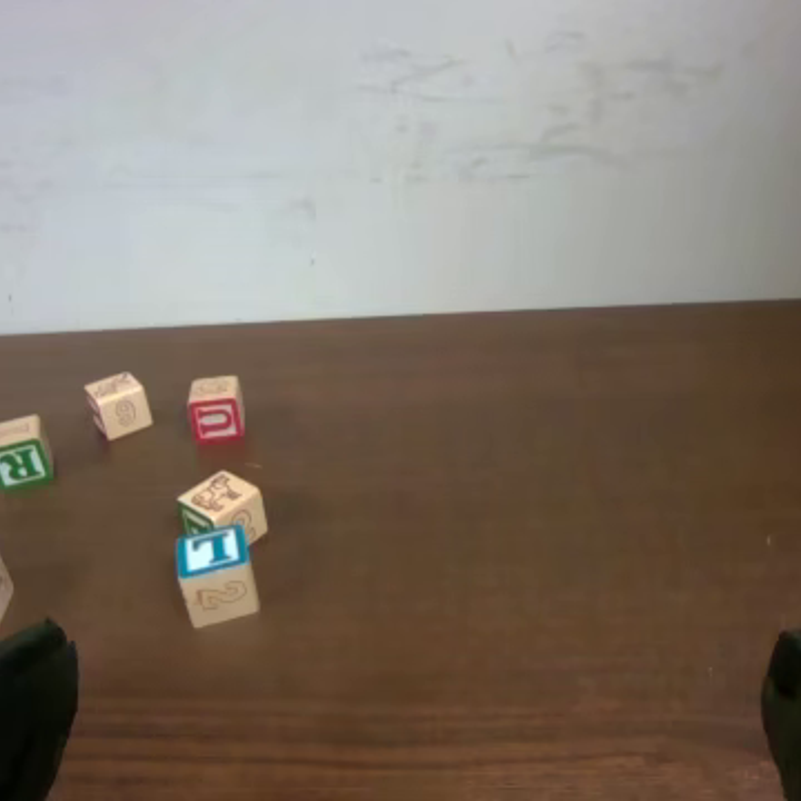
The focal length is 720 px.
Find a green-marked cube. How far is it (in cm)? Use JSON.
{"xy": [14, 441], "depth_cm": 41.9}
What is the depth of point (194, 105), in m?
0.547
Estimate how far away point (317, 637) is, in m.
0.321
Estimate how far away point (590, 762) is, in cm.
26.3
